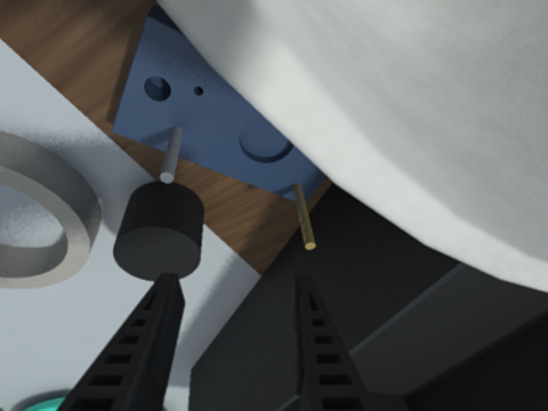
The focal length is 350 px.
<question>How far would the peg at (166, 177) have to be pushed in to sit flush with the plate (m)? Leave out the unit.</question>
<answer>0.036</answer>
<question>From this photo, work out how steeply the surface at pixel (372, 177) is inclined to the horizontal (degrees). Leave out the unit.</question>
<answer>0</answer>
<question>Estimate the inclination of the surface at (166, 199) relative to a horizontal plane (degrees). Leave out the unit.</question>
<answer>90</answer>
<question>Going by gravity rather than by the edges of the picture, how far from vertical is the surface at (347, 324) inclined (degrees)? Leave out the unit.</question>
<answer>0</answer>
